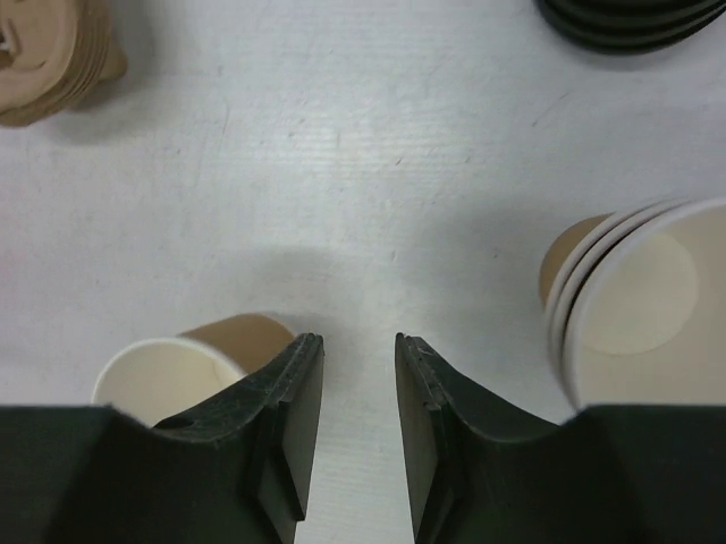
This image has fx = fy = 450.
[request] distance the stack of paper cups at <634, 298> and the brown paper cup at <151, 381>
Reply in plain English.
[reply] 25.0 cm or so.
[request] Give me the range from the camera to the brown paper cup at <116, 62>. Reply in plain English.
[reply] 24.7 cm from the camera.
